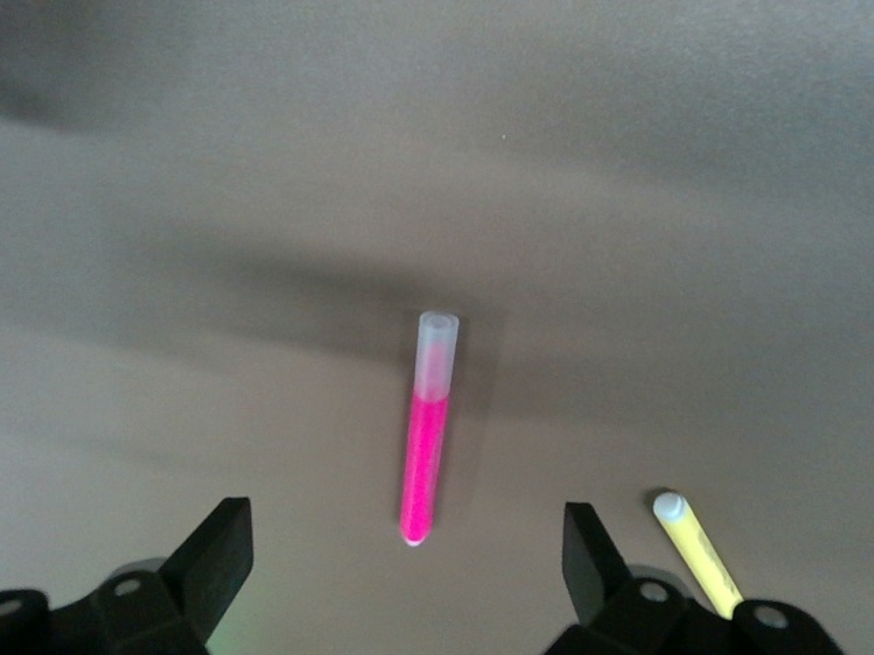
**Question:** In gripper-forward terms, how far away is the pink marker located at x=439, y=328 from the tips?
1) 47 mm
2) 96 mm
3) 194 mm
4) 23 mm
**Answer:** 1

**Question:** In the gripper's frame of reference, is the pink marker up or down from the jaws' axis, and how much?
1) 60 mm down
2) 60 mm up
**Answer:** 2

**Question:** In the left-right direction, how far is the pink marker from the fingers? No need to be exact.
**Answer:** 9 mm to the right

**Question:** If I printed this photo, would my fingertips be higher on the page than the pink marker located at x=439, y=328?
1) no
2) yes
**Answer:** 1

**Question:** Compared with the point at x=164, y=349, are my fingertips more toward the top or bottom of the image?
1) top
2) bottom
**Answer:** 2

